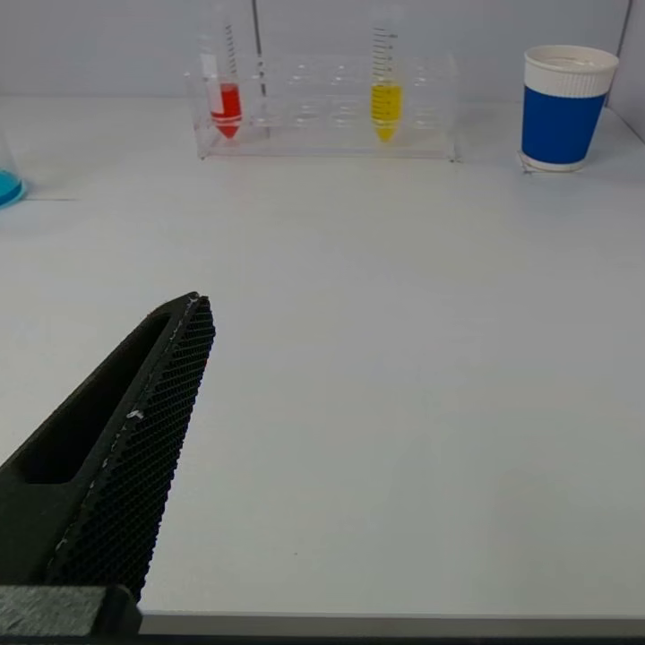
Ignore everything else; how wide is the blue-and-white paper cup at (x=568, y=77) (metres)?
Probably around 0.063 m.

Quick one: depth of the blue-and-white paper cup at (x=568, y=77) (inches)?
It's roughly 18.2 in from the lens.

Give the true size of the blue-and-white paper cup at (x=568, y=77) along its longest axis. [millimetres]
Around 110 mm, longest side.

